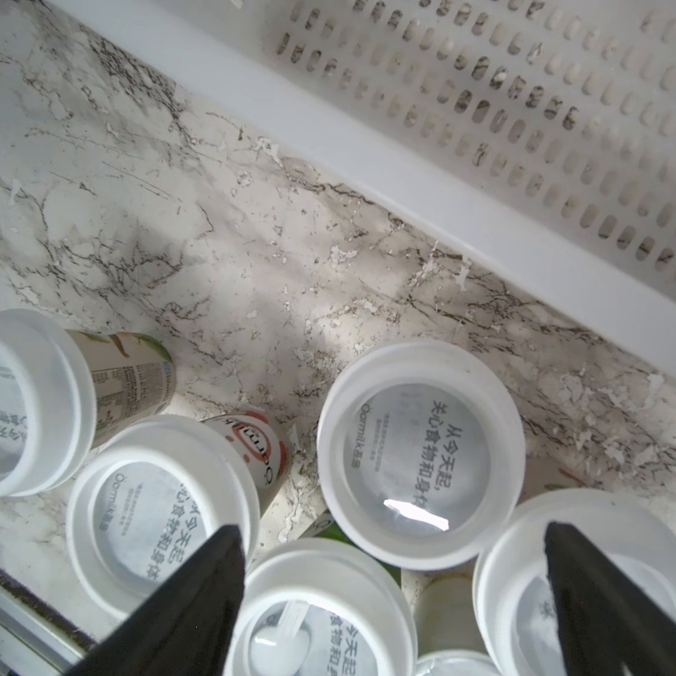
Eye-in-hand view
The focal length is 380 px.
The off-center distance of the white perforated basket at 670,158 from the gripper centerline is 12.7 centimetres right.
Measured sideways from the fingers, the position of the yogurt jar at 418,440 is 1.0 centimetres right.
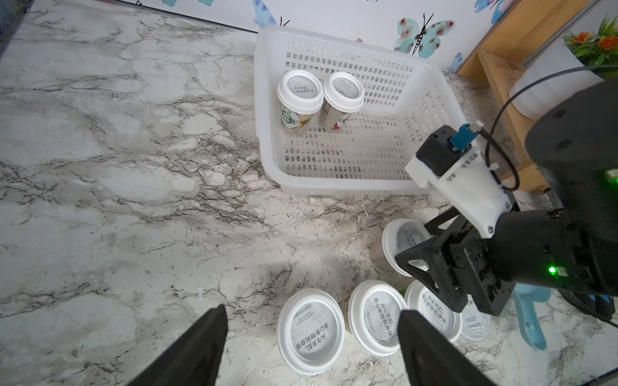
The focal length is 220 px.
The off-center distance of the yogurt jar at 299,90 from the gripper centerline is 1.9 centimetres left.
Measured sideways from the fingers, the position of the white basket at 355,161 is 8.2 centimetres right.
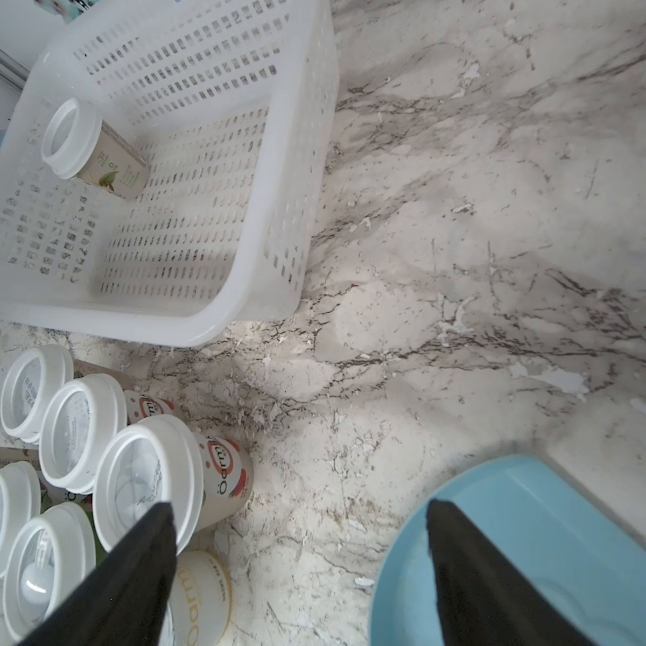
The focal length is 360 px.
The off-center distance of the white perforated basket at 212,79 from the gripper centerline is 7.7 centimetres left.
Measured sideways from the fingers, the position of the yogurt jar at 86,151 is 19.0 centimetres left.
